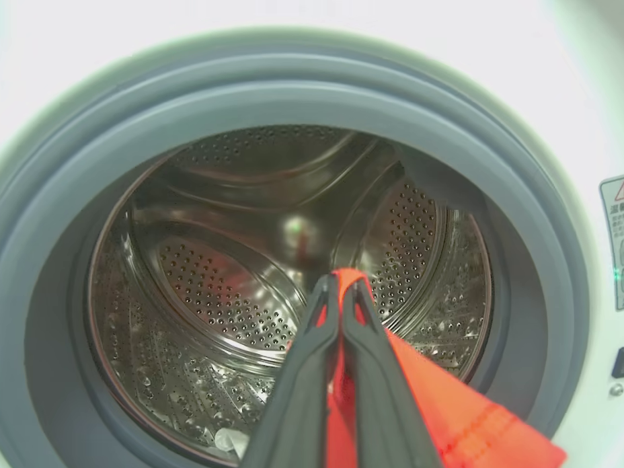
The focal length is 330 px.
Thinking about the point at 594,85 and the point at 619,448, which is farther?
the point at 619,448

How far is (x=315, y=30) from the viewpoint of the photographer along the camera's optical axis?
0.385 ft

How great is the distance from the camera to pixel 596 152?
0.13 meters

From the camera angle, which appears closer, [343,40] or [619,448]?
[343,40]

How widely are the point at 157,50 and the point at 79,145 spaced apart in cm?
4.6

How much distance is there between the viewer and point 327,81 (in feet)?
0.40

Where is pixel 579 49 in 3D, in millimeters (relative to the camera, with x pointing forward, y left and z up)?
(121, -111, 77)

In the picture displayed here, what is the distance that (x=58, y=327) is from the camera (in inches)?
7.66

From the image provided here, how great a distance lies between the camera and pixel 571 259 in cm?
14.3

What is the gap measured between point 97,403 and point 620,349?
1.076ft

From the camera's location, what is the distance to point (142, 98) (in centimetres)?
12.0

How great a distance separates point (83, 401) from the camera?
217mm

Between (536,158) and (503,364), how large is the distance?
160 mm

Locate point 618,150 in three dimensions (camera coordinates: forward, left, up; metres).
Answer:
(0.131, -0.137, 0.038)

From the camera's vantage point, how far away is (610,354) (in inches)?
6.50

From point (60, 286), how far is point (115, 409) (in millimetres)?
117

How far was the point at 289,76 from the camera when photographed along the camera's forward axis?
0.401 feet

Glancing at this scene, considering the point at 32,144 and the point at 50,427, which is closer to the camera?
the point at 32,144

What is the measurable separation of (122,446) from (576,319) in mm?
300

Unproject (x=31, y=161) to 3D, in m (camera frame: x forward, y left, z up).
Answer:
(0.124, 0.102, 0.027)

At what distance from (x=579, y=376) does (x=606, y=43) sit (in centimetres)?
16.6
